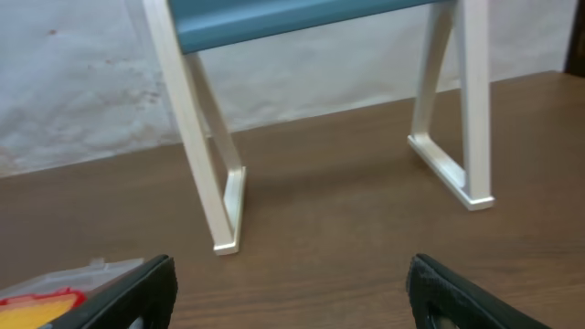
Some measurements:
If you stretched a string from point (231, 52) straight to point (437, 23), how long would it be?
362 millimetres
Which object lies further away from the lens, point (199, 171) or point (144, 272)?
point (199, 171)
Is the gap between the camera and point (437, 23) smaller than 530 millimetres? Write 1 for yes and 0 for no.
1
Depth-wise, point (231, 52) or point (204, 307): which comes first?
point (204, 307)
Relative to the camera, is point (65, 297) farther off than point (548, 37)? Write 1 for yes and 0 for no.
0
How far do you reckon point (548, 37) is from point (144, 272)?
774 millimetres
